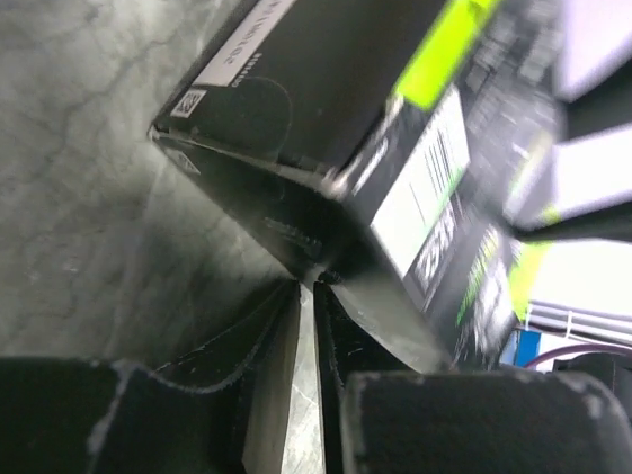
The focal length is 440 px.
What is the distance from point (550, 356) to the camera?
37.5cm

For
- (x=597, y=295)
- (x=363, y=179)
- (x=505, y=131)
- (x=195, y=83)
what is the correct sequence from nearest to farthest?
(x=363, y=179) < (x=195, y=83) < (x=505, y=131) < (x=597, y=295)

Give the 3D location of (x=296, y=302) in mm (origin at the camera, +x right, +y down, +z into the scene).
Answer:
(-6, 21, 145)

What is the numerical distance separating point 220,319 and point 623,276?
2.045 ft

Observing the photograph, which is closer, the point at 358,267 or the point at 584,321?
the point at 358,267

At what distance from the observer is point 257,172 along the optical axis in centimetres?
8.5

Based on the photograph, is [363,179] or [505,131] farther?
[505,131]

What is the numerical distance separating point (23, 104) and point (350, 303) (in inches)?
3.86

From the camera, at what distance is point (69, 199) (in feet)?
0.279

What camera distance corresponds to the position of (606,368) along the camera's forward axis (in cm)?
30.2

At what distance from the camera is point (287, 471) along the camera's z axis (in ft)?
0.545

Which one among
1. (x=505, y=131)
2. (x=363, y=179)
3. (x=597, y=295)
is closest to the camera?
(x=363, y=179)

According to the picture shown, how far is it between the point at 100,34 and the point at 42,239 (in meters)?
0.041

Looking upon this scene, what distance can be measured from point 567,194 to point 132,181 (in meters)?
0.554

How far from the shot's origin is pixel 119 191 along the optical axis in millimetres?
94

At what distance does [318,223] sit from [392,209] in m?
0.015

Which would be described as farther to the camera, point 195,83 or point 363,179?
point 195,83

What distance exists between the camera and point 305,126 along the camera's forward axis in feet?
0.264

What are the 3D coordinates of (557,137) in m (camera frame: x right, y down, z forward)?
(0.096, -0.039, 0.173)

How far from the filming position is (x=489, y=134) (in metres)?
0.120

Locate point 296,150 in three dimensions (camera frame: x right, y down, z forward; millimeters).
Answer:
(-3, -15, 78)

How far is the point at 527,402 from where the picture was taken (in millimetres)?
32

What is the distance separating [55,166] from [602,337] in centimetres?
72.1
